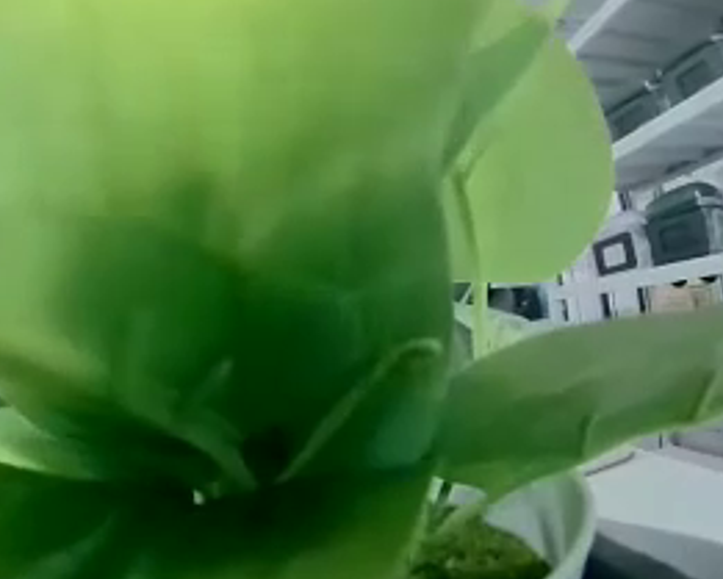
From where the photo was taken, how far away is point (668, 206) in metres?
1.355

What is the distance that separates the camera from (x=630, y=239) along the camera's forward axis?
5.148 feet

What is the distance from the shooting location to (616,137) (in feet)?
4.935

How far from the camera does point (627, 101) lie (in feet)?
4.639
